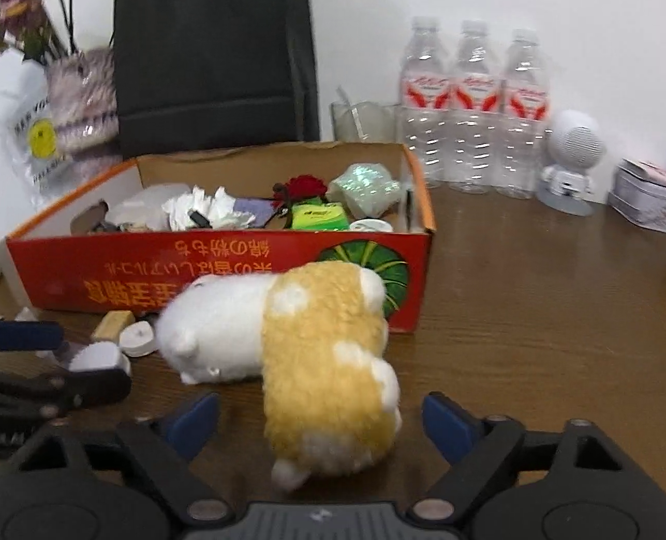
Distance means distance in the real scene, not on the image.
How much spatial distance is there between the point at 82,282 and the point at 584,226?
521 millimetres

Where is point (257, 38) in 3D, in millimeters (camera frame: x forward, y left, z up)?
(361, 79, 256)

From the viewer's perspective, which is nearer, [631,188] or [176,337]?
[176,337]

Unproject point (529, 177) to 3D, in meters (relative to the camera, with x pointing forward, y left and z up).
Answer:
(0.466, -0.266, 0.131)

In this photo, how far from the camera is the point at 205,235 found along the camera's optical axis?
8.24 inches

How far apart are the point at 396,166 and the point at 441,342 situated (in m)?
0.229

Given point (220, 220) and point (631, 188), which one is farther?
point (631, 188)

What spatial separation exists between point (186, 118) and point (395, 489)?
1.473 feet

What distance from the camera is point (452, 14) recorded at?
0.403 metres

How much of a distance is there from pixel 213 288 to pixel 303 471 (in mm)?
101

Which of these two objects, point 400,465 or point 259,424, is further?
point 259,424

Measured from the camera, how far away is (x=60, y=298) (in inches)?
10.04

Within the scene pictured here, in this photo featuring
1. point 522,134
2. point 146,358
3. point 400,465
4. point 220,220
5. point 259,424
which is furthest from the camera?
point 522,134

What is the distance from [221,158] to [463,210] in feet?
0.923

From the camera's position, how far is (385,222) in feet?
1.159

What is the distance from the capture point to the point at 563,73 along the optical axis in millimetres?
406

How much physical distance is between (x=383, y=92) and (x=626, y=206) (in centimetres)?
38.0

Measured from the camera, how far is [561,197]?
442mm

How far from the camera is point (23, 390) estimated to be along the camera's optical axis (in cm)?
10.8

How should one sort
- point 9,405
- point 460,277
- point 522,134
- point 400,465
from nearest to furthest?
point 9,405 → point 400,465 → point 460,277 → point 522,134

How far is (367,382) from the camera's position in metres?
0.138

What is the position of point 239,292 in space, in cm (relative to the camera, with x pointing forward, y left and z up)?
(18.5, 4.6, -1.1)

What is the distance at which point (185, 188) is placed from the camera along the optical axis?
1.293 ft
